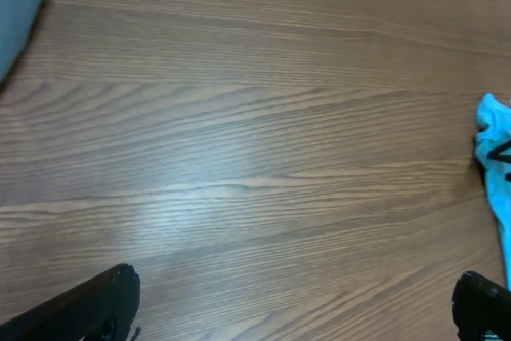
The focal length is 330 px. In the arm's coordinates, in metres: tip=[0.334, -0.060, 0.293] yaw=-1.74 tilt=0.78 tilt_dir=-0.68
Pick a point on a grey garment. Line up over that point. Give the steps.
Grey garment: at (4, 0)
Where the gripper would land: (173, 247)
Offset right in the image ≈ -0.158 m
Offset up in the image ≈ 0.202 m
Image right, in the arm's axes = (cos(yaw), sin(yaw)) = (cos(-1.74), sin(-1.74)) = (-0.168, -0.986)
Image up, in the arm's axes = (-sin(yaw), cos(yaw)) = (0.986, -0.168)
Move = offset right * image right + offset up * image up = -0.158 * (-0.168, -0.986) + 0.202 * (0.986, -0.168) = (0.226, 0.122) m
New position = tip + move = (0.334, -0.060) + (0.226, 0.122) = (0.560, 0.062) m
Length of the move = sqrt(0.226^2 + 0.122^2) = 0.257 m
Lined up before moving (within 0.02 m)? 0.257 >= 0.02, so no
